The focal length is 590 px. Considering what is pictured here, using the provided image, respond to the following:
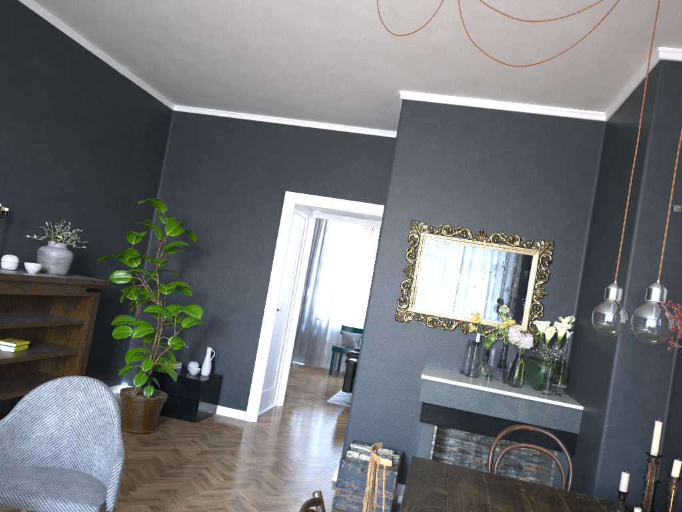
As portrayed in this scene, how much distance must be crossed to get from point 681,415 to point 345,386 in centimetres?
480

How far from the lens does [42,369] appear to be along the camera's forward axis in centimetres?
467

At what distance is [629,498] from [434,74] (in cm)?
287

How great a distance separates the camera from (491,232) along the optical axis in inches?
172

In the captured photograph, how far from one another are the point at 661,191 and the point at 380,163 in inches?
116

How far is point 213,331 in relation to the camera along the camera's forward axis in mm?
5906

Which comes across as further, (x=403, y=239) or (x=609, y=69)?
(x=403, y=239)

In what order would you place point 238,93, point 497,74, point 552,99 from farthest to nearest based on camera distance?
point 238,93 > point 552,99 > point 497,74

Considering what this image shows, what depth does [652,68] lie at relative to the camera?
332 cm

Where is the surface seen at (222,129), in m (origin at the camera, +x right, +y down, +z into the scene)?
(-1.21, -1.39, 6.04)

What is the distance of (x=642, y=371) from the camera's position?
3.12 meters

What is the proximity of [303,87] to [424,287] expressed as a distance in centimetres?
192

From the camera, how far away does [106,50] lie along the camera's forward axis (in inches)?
188

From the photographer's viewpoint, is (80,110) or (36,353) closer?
(36,353)

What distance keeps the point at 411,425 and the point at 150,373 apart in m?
2.13

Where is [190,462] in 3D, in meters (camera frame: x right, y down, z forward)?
(-1.09, 1.43, 4.28)

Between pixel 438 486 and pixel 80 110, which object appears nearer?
pixel 438 486

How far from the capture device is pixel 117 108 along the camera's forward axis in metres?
5.20

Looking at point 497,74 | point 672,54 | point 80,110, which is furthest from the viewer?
point 80,110

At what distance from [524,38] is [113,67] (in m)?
3.45

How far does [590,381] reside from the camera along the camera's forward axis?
11.6 feet

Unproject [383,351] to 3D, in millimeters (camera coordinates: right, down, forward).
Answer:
(320, 651, 4461)

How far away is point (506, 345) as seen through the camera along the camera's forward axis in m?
4.22
